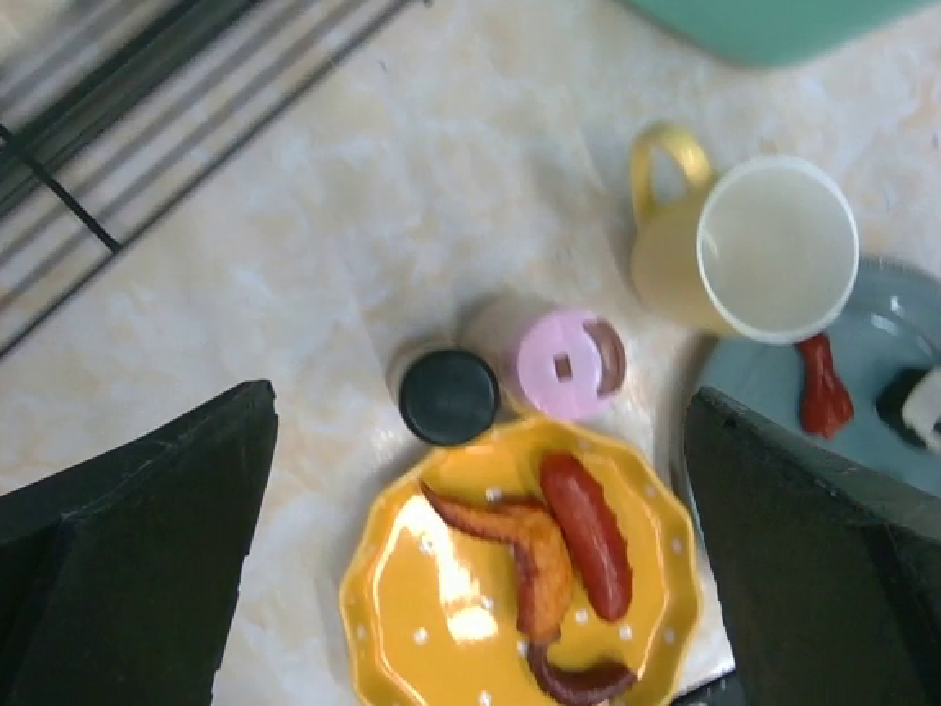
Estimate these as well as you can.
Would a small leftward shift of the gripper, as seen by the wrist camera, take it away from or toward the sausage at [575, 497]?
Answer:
Away from.
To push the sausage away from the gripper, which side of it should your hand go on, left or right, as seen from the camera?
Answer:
Left.
